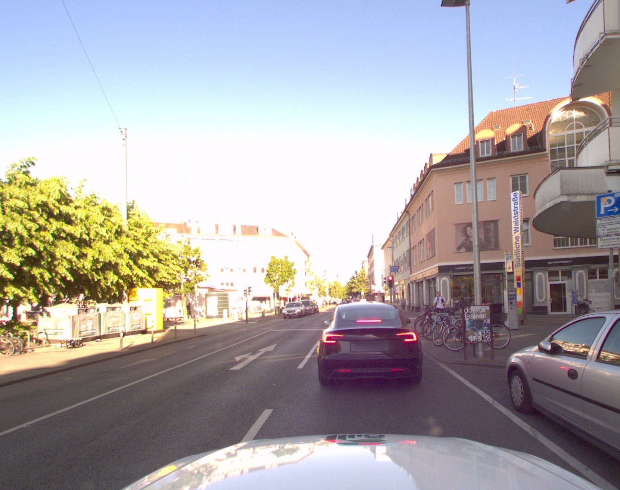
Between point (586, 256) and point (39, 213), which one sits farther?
point (586, 256)

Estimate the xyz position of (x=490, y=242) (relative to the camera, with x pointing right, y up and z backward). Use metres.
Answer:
(13.02, 0.20, -24.99)

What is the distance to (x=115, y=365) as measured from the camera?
10.4 meters

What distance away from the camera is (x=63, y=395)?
6.80 metres

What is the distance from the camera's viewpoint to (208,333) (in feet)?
67.3

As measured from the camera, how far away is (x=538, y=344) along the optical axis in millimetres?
3777

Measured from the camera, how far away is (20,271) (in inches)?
609

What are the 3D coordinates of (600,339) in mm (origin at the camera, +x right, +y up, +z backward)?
(2643, -833, -2934)

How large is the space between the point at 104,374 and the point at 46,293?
27.5ft

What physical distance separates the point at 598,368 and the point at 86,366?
477 inches

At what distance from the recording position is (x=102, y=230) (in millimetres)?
17523

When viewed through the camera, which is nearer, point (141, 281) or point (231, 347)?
point (231, 347)

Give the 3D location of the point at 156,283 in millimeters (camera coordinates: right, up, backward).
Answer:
(-8916, -2365, -22470)

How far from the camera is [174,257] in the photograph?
79.3ft

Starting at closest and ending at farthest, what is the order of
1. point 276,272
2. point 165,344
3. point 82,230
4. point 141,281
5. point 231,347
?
point 231,347
point 165,344
point 82,230
point 141,281
point 276,272

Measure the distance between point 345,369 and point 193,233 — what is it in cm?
8105

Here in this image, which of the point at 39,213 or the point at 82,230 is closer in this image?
the point at 39,213

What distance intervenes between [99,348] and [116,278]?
491 cm

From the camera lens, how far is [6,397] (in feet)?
22.9

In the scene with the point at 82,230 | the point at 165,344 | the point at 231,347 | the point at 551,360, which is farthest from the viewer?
the point at 82,230

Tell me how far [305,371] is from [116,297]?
16839 millimetres

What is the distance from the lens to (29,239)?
47.7ft

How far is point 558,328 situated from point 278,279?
140 ft
